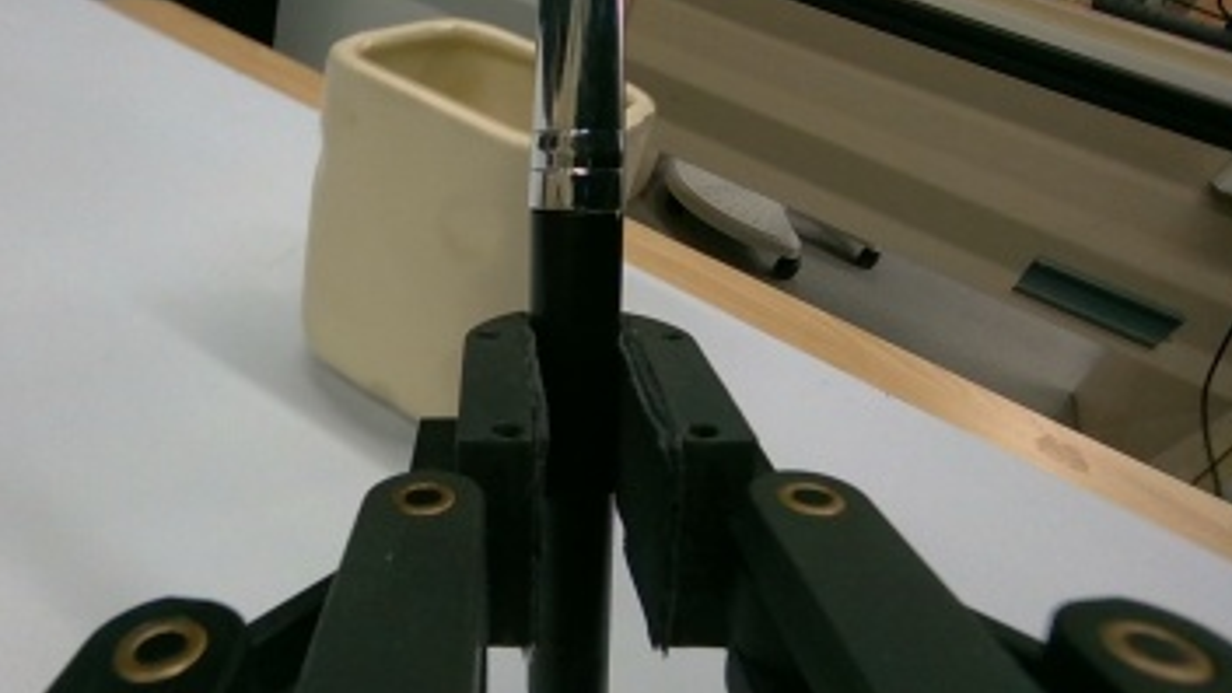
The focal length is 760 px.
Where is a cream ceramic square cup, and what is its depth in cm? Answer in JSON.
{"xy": [421, 222], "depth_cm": 20.5}
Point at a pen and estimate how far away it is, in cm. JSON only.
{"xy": [568, 292], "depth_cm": 9.6}
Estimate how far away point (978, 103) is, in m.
1.138
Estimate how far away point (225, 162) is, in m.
0.365
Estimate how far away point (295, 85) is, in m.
0.515
